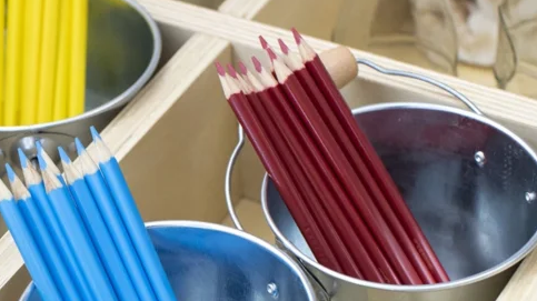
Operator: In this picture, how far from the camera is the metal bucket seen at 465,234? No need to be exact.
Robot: About 37 in
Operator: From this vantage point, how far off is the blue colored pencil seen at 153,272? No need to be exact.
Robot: About 33 in
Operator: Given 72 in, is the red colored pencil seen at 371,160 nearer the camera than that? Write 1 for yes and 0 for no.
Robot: 1
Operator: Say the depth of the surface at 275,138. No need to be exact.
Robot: About 34 in
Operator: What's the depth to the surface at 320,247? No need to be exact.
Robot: About 34 in
